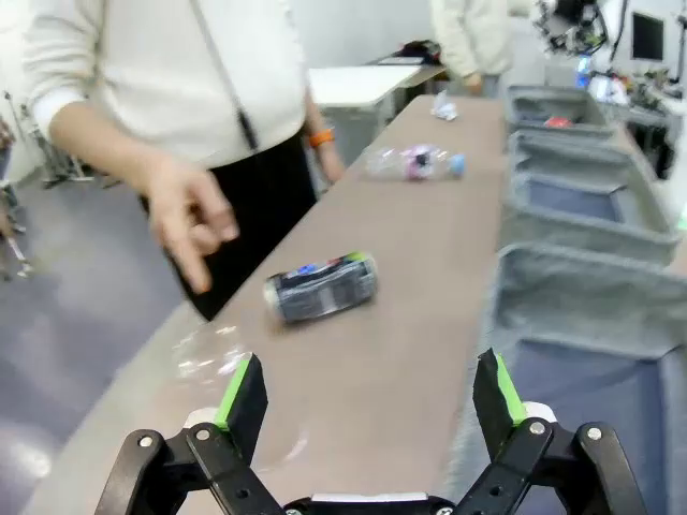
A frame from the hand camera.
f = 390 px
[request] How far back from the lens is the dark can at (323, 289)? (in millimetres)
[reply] 392 millimetres.
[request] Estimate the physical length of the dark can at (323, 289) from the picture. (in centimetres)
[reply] 11.5 centimetres.
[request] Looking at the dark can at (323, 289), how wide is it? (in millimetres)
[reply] 55 millimetres.
